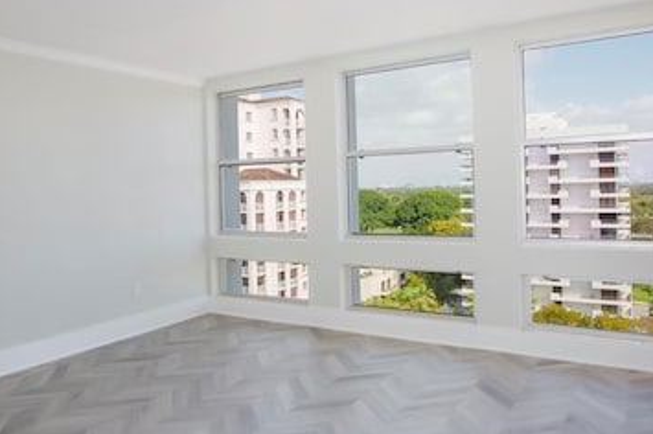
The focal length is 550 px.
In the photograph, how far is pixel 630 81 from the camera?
4.28 m

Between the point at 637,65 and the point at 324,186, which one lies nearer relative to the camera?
the point at 637,65

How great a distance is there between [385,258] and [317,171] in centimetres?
108

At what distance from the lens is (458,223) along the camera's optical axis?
497 cm

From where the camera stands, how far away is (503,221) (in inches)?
184

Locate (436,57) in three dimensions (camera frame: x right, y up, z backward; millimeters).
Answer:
(952, 1407, -4903)

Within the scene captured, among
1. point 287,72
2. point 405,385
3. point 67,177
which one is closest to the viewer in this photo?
point 405,385

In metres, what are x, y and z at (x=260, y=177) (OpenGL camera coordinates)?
(-0.75, 0.44, -6.06)

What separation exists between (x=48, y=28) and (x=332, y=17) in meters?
2.12

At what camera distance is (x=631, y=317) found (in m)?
4.34

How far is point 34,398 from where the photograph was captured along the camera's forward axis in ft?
12.0

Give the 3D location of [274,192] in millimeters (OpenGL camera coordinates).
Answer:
(-581, 277, -5977)

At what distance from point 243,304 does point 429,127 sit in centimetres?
271

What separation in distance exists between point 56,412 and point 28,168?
203 centimetres

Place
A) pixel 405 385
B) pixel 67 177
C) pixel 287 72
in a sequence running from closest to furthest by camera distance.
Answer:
pixel 405 385 → pixel 67 177 → pixel 287 72

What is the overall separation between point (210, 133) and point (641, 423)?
4.67 m

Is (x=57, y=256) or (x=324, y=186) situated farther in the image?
(x=324, y=186)

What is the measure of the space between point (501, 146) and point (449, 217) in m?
0.77

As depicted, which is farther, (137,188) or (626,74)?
(137,188)

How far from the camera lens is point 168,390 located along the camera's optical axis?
3.80 m

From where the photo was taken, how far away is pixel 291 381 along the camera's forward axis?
3.98 m

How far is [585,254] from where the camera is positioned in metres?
4.38

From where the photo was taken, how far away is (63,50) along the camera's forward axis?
4514mm
